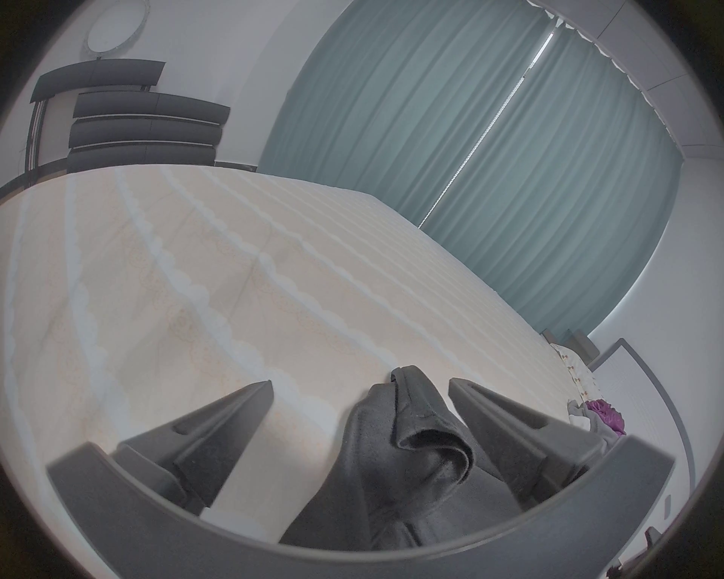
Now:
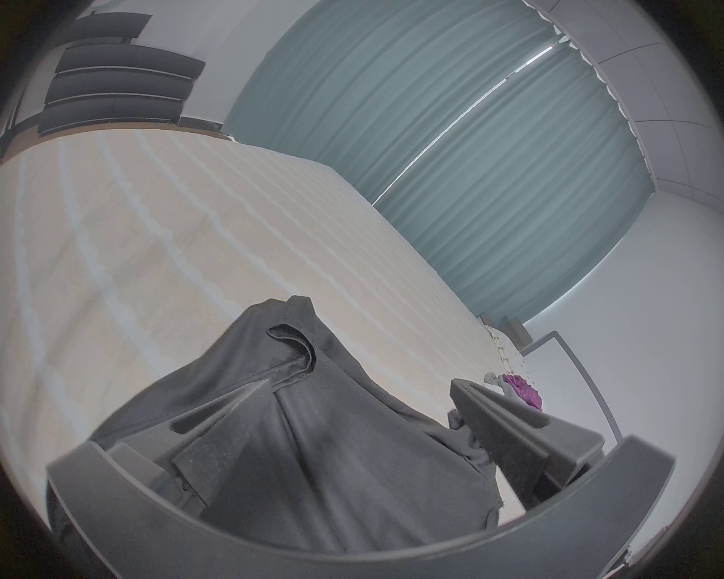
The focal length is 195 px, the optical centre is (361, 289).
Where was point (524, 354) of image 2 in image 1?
[593, 369]
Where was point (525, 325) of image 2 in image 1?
[590, 336]
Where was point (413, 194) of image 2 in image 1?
[458, 212]
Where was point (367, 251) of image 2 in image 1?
[438, 283]
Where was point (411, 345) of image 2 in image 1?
[510, 393]
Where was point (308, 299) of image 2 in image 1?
[415, 369]
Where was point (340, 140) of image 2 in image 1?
[375, 167]
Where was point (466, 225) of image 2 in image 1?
[518, 236]
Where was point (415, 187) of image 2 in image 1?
[459, 204]
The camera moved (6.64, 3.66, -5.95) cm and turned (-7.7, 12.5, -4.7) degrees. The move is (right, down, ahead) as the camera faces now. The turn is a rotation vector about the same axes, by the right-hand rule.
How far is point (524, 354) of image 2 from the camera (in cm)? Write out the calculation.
Same point in image 1: (593, 369)
Lens distortion: too large to triangulate
Depth by eye ≈ 123.8 cm
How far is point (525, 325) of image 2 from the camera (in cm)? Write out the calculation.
Same point in image 1: (590, 336)
Lens distortion: too large to triangulate
Depth by eye ≈ 144.7 cm
